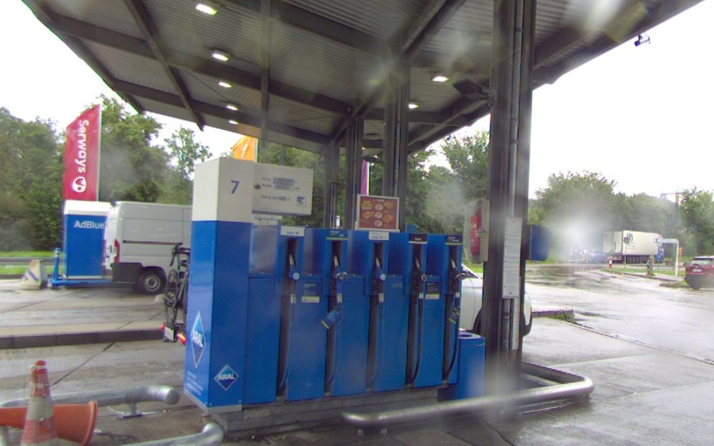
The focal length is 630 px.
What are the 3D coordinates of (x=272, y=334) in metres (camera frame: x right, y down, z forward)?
(-0.65, 0.82, 4.86)

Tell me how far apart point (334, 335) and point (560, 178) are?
249 ft

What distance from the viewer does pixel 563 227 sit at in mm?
73490

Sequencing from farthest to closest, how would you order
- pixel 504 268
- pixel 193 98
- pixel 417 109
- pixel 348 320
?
pixel 193 98
pixel 417 109
pixel 504 268
pixel 348 320

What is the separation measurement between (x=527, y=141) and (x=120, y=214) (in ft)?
44.3

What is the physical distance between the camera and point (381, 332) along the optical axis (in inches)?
211

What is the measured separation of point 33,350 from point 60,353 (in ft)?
1.19

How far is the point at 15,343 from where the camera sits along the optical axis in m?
8.45

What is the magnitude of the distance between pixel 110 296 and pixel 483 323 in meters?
11.7

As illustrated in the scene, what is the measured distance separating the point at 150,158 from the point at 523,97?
39.4 meters

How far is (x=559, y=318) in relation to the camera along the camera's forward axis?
11.9m

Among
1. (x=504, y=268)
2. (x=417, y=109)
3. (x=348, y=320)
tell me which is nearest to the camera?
(x=348, y=320)

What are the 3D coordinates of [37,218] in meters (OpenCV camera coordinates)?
(-19.81, -0.23, 40.63)

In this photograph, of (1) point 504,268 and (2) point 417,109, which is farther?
(2) point 417,109

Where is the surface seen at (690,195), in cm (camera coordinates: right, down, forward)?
(4079, -322, 7442)

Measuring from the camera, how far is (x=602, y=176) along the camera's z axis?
252 feet

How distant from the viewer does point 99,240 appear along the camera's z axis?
19400 millimetres

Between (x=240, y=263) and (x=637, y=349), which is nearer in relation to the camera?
(x=240, y=263)

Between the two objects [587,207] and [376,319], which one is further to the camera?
[587,207]

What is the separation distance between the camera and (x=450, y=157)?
207 ft

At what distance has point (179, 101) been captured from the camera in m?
21.2

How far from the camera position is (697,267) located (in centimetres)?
2903

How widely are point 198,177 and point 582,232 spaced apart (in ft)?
259
